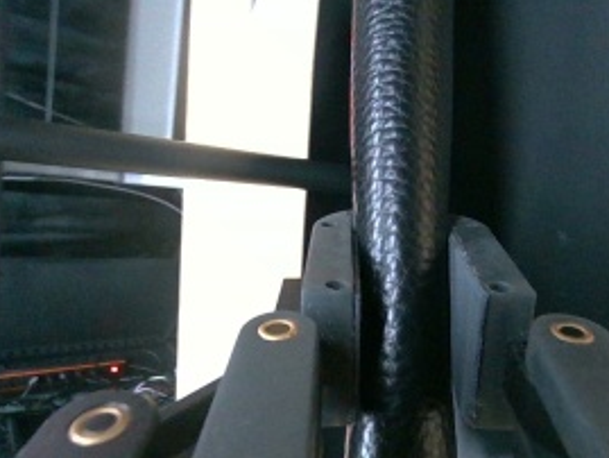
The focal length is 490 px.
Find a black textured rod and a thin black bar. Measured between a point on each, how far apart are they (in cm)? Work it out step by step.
Black textured rod: at (401, 125), depth ≈ 10.0 cm
Thin black bar: at (93, 150), depth ≈ 13.9 cm
Difference across the image ≈ 8.3 cm
Depth difference = 13.9 - 10.0 = 3.9 cm
Total distance = √(difference across the image² + depth difference²) = √(8.3² + 3.9²) = 9.2 cm
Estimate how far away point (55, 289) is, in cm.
149.3
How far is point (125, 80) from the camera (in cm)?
147.2
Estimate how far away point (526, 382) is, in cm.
7.1
